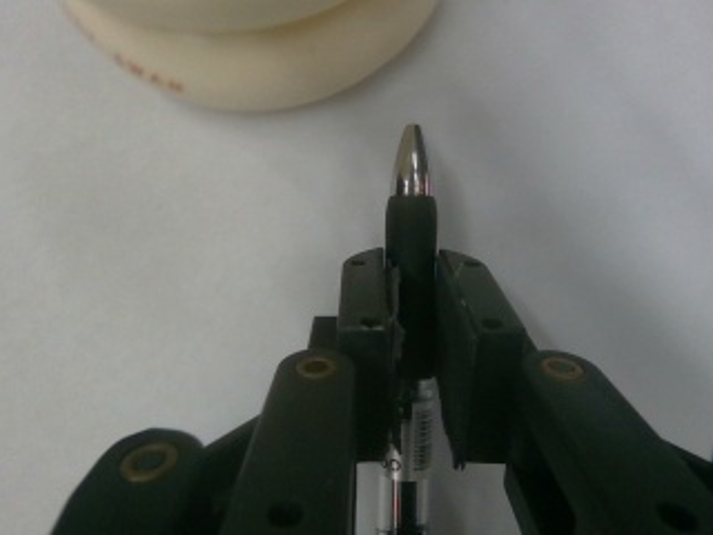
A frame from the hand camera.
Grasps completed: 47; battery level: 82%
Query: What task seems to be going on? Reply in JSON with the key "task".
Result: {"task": "gripping a pen and moving it near a cream-coloured round object"}
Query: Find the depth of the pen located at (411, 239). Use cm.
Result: 9.7 centimetres from the camera.
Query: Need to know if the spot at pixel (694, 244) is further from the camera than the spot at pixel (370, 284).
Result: Yes.
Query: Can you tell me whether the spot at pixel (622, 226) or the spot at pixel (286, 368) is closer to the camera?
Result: The spot at pixel (286, 368), it seems.
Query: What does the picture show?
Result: A black gripper holds a pen with a silver tip over a whitish surface, with part of a cream-coloured round object at the top.
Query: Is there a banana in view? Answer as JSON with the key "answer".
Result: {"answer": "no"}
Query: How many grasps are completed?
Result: 47 grasps are completed.
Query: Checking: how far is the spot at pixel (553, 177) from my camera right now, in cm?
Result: Depth: 12.9 centimetres.
